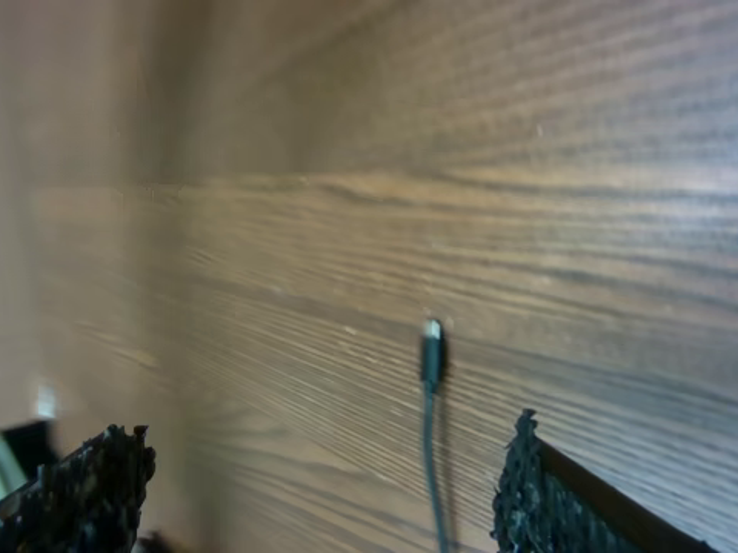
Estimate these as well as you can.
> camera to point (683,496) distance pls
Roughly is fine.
17 cm.
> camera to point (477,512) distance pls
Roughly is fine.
23 cm.
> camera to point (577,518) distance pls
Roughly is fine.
7 cm.
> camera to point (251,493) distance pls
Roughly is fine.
36 cm.
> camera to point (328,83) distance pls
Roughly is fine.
26 cm.
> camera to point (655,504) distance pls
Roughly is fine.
18 cm.
